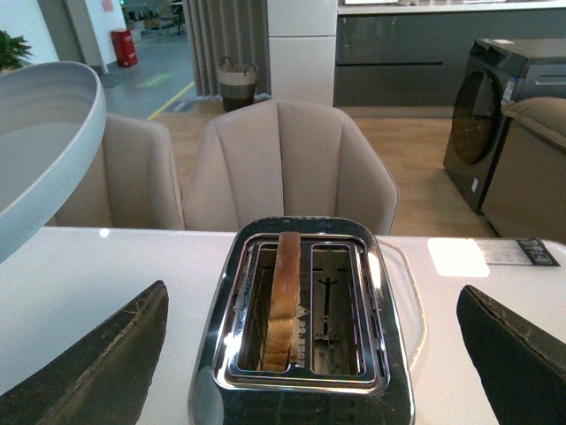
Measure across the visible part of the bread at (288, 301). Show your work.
Actual size ≈ 2.0 cm
Edge pixels: (271, 300), (298, 303)
Apparent size = √((298 - 271)² + (303 - 300)²) = 27 px
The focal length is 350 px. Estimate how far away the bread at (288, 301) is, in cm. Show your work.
Distance from the camera = focal length · actual size / apparent size = 350 · 2.0 / 27 = 25.9 cm
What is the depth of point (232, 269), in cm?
33.8
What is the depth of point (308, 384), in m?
0.231
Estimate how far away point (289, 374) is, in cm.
23.9
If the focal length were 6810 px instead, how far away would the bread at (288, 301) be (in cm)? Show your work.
Distance from the camera = focal length · actual size / apparent size = 6810 · 2.0 / 27 = 504.4 cm
